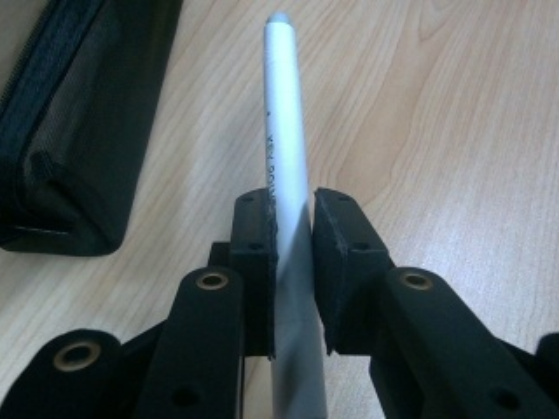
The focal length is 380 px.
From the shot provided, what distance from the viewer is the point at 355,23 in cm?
22.6

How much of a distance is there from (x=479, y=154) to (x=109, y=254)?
17.6cm

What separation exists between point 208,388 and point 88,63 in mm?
116

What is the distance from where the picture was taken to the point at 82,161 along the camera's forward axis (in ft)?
0.397

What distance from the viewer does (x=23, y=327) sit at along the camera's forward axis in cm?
14.3

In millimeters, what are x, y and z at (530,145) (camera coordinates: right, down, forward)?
(120, -31, 188)

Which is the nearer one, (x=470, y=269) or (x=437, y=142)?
(x=470, y=269)

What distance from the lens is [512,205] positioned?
0.569ft

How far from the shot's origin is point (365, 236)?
8.2 centimetres

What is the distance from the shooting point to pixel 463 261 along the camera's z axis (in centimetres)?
16.1

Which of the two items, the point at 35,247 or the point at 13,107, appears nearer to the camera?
the point at 13,107

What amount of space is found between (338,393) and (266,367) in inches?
1.07

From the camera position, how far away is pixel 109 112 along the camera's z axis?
13.5 cm

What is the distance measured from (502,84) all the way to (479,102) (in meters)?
0.019

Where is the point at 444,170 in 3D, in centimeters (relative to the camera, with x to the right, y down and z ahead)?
(7.6, -1.8, 18.1)

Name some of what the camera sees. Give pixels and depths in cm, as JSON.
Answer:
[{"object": "black zipped pencil case", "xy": [18, 131], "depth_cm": 10.5}, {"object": "white pen", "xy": [283, 131], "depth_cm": 11.2}]

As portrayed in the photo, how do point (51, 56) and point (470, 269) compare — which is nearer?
point (51, 56)

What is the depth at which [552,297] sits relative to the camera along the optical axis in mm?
155
